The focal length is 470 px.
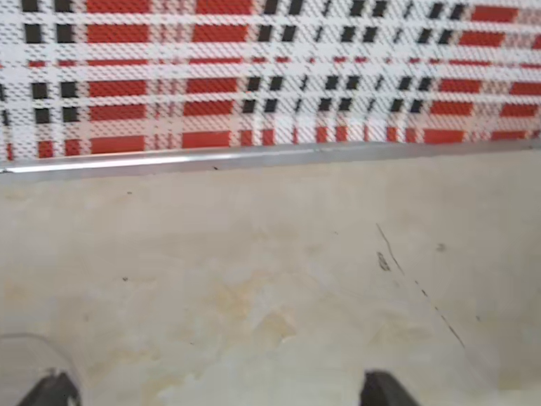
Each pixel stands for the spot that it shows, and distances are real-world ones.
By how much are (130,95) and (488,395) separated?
448mm

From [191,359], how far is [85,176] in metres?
0.227

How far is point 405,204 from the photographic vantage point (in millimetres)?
597

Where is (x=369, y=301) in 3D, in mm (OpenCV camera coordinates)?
(91, 84, 487)

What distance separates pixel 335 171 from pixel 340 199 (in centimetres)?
4.7

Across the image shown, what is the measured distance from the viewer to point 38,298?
40.7cm

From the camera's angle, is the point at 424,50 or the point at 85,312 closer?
the point at 85,312

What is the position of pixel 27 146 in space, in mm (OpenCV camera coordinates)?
(-294, -63, 535)

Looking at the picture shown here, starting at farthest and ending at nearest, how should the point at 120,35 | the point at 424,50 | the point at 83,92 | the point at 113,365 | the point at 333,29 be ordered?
the point at 424,50, the point at 333,29, the point at 83,92, the point at 120,35, the point at 113,365

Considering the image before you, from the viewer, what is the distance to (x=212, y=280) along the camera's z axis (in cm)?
46.1

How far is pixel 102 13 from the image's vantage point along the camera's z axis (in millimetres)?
455

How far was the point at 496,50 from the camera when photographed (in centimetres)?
67.0

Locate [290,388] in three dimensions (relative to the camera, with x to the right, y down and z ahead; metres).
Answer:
(0.013, 0.137, 0.411)

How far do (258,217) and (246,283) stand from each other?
8.4cm

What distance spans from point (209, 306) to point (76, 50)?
28.5 cm

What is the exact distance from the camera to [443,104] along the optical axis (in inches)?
27.95

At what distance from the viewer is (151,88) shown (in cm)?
54.4

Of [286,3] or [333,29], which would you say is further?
[333,29]

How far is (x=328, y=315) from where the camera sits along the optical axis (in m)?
0.466

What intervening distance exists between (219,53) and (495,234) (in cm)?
37.4

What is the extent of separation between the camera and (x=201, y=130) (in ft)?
2.016

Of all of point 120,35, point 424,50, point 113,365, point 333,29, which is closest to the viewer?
point 113,365

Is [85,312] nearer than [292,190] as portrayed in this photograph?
Yes
